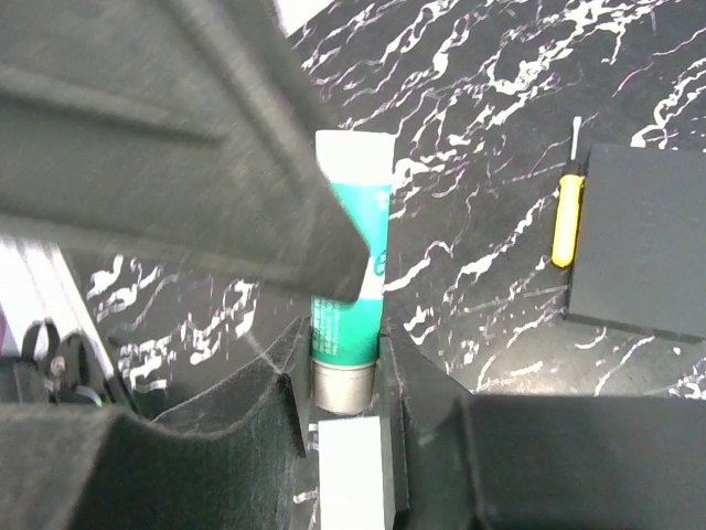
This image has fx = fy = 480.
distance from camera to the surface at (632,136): 43.2 cm
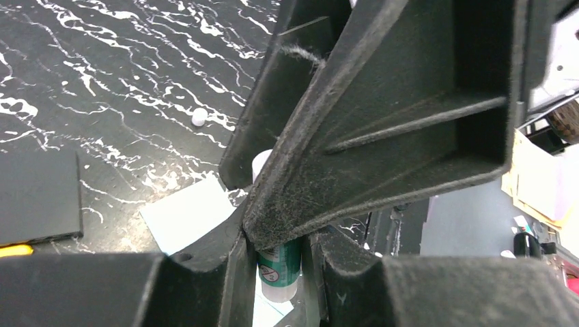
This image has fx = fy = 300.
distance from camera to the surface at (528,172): 80.8 cm
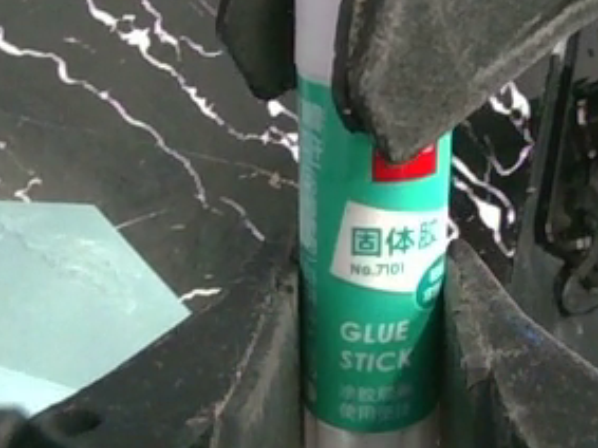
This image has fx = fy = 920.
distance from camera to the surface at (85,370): 31.4 cm
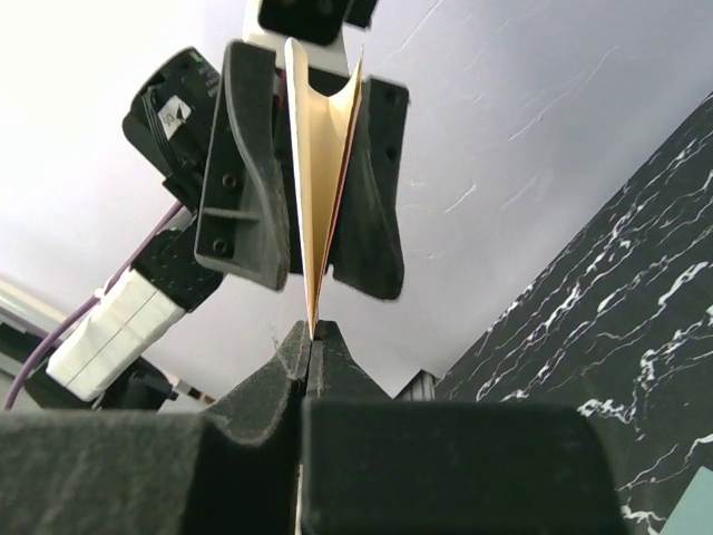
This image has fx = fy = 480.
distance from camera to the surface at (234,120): 20.0 cm
